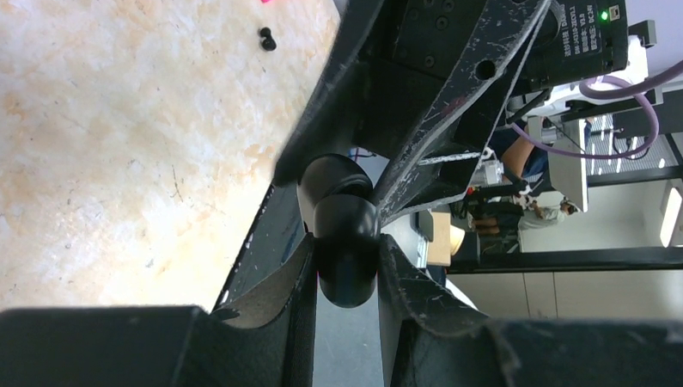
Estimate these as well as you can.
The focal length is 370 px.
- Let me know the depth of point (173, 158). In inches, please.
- 12.6 inches
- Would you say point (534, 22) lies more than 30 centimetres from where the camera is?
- nope
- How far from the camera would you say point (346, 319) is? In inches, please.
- 21.7 inches
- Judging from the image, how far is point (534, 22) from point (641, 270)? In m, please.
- 4.709 metres
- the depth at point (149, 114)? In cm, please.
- 30.4 centimetres
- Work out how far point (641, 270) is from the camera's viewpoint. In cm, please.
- 367.8 centimetres
